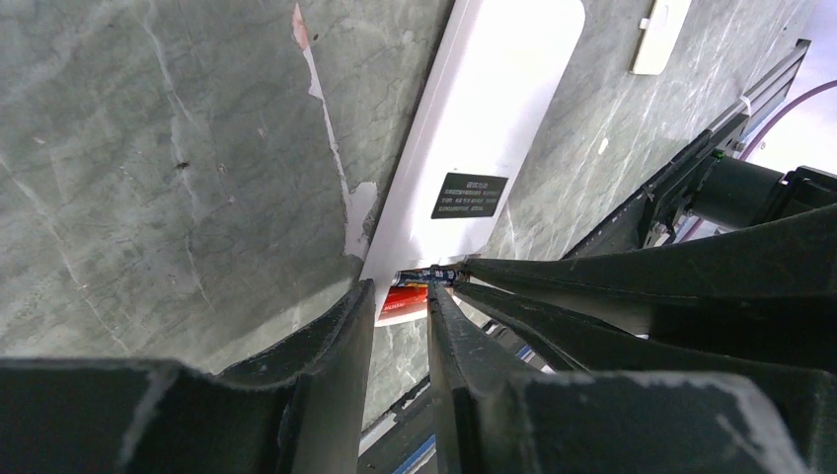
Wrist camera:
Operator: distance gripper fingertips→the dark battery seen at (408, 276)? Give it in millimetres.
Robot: 10 millimeters
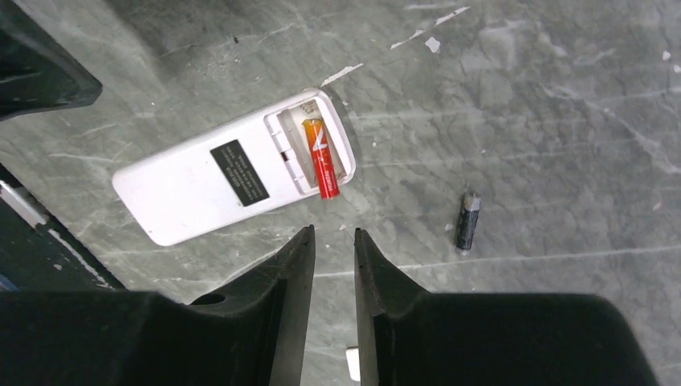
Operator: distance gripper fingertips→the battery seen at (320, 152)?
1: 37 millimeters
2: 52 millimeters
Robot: 2: 52 millimeters
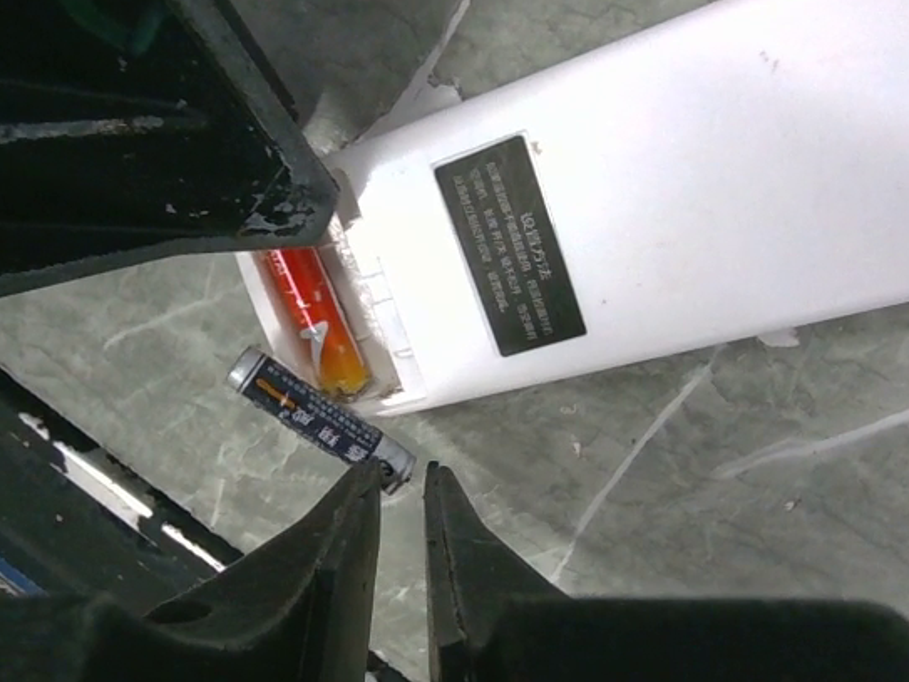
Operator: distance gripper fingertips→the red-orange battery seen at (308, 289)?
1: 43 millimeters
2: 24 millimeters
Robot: 1: 43 millimeters
